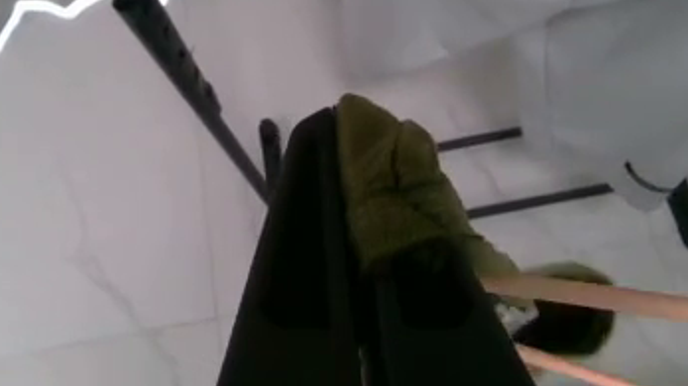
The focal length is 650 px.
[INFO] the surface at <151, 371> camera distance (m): 1.20
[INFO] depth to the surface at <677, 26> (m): 0.59
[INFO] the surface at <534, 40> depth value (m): 0.76
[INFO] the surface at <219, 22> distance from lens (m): 1.44
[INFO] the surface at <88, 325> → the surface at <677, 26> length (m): 1.11
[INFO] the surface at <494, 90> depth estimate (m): 1.33
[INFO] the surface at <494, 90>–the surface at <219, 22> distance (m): 0.63
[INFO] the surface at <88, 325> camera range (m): 1.24
